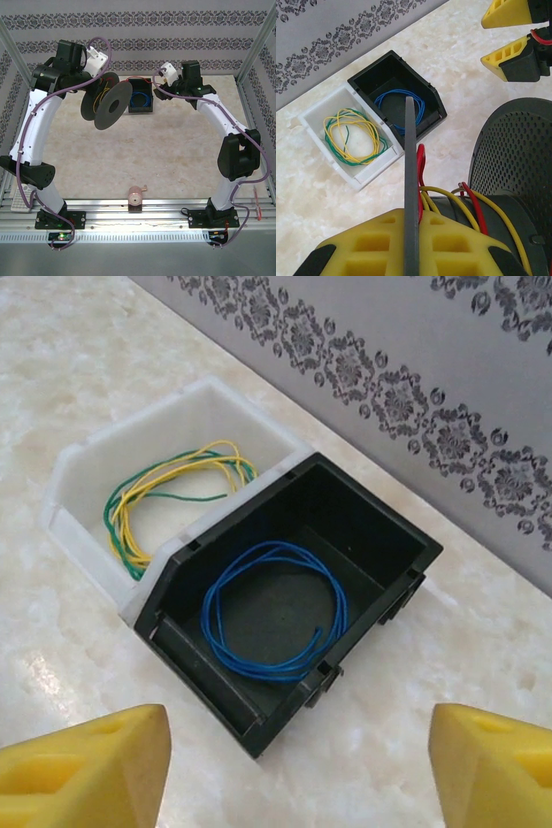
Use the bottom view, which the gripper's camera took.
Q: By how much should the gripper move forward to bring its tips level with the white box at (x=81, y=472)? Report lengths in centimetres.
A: Roughly 25.9 centimeters.
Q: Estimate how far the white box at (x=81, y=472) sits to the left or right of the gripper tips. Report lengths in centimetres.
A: Probably 16.0 centimeters to the left.
